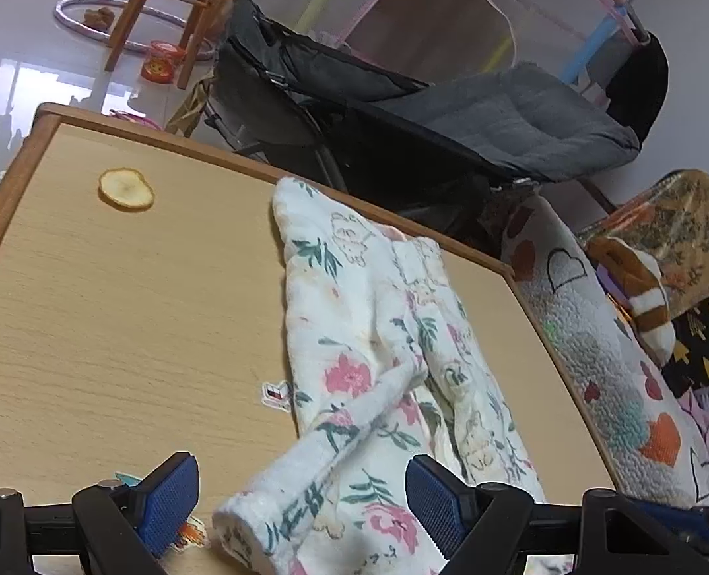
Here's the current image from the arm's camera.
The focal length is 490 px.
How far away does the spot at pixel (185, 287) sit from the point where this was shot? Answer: 0.255 meters
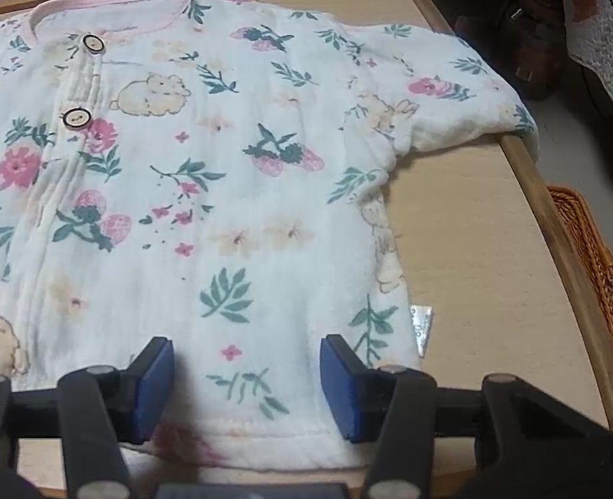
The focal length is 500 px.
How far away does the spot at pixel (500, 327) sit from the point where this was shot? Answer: 0.186 meters
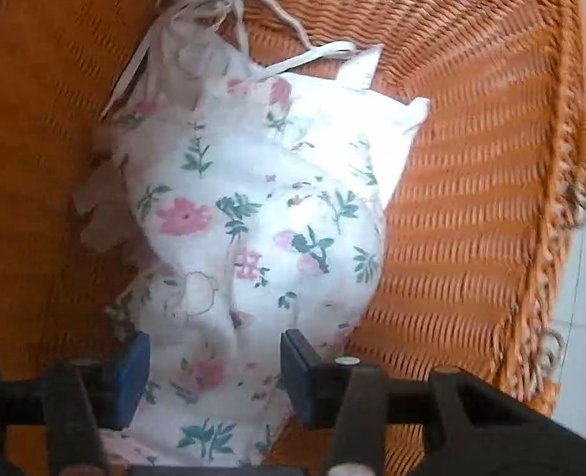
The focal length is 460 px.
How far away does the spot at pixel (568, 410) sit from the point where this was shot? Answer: 0.430 meters
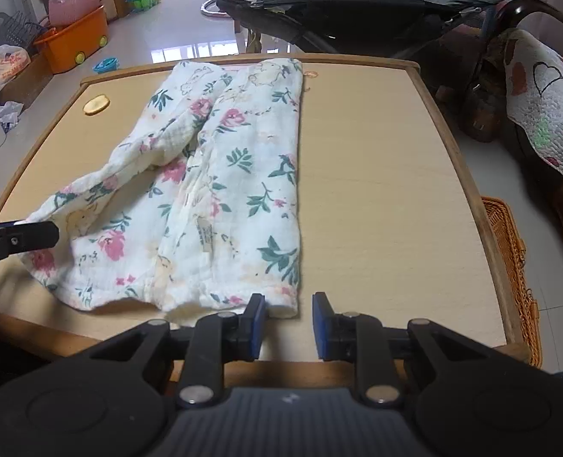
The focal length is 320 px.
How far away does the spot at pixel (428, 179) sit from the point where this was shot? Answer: 0.249 meters
